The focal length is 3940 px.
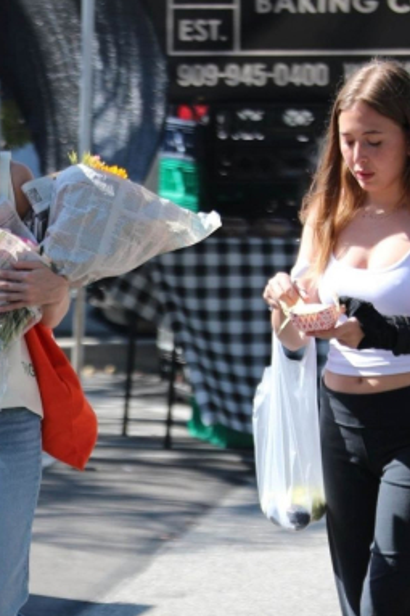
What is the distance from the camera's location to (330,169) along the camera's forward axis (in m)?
9.63

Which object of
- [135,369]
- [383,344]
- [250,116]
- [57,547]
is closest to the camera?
[383,344]

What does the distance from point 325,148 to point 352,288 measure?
1.77ft

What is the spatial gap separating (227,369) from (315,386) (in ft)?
34.1

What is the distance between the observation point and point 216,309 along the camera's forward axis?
65.8ft

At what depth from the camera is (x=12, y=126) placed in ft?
83.8

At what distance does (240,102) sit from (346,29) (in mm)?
706

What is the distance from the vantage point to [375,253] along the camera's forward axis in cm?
934

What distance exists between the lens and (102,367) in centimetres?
2783

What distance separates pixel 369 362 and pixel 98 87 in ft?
37.5

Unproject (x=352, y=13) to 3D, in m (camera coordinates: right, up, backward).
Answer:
(0.76, 1.51, -20.25)

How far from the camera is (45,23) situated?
2096 cm

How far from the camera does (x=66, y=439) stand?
9.34 m

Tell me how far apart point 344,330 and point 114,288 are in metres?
12.0

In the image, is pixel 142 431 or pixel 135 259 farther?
pixel 142 431

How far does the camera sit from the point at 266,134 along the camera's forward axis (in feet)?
67.9

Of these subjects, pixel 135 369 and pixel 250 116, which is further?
pixel 135 369

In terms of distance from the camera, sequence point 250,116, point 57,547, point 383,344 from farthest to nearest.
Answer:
point 250,116, point 57,547, point 383,344

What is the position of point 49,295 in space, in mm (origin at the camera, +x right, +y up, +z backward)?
(-359, 30, -9068)

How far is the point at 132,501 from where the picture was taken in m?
18.4

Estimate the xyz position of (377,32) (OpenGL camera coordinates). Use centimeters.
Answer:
(88, 141, -2030)

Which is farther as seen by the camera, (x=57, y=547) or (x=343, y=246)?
(x=57, y=547)

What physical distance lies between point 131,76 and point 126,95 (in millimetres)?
103
